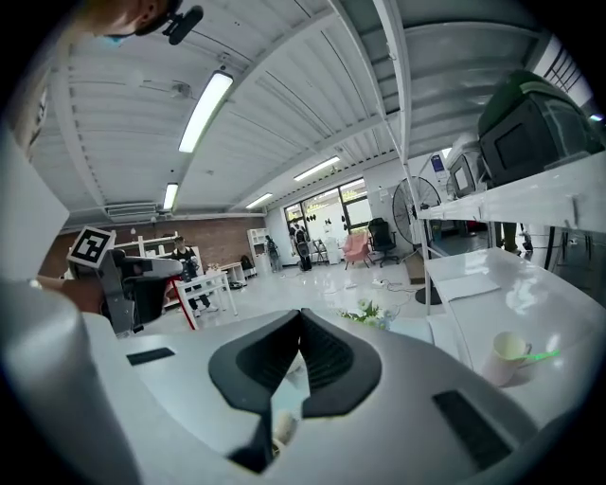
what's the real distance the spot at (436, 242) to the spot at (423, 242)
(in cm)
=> Looks like 277.5 centimeters.
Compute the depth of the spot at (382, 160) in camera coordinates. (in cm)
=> Looks like 338.9 centimeters.
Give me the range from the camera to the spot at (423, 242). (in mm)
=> I'd estimate 898 millimeters.
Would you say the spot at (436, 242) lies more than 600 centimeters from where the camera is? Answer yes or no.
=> no
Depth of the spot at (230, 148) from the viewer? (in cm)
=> Its depth is about 210.6 centimeters.
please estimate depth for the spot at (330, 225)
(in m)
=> That's 4.543 meters.
